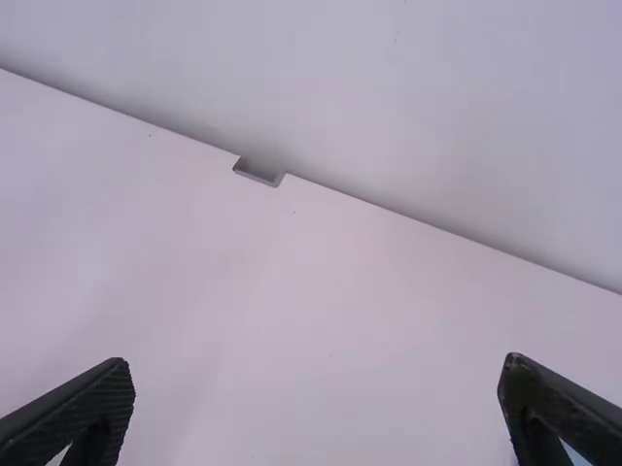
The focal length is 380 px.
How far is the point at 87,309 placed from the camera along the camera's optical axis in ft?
1.195

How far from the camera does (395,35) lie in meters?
0.349

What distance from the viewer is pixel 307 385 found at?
35.3 centimetres

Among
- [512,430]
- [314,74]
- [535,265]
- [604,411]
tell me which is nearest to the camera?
[604,411]

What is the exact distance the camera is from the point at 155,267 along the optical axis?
0.400 metres

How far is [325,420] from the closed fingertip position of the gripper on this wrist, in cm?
27.6

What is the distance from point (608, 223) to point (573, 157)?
102 mm

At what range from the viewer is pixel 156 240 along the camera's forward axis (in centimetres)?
41.9

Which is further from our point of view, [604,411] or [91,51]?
[91,51]

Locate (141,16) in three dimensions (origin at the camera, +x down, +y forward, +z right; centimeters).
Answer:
(-25.2, 42.8, -19.4)

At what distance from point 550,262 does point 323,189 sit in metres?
0.309

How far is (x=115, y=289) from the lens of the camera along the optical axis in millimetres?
379

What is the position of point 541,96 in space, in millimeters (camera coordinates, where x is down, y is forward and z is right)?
(-129, 344, 209)

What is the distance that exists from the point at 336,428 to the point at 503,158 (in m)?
0.320

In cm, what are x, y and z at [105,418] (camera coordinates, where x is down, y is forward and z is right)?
(4.0, 8.3, -4.6)

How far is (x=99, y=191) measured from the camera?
0.445 m

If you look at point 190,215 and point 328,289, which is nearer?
point 328,289

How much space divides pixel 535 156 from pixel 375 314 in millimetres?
232

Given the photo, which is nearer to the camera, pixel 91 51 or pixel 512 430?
pixel 512 430

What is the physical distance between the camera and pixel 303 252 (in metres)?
0.437

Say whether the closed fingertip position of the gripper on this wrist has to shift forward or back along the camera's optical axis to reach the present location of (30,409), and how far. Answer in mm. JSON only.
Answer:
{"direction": "back", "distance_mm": 28}

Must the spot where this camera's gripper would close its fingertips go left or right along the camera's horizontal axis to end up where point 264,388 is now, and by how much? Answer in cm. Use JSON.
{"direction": "left", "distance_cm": 4.4}

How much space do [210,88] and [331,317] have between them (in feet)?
1.035

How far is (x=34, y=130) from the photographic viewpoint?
0.485 metres

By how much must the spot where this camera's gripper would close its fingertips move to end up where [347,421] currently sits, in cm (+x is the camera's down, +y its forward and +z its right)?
(13.1, 24.6, 3.1)

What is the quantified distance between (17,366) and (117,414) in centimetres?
32.7

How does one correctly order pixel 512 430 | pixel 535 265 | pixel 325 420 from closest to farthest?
pixel 512 430
pixel 325 420
pixel 535 265
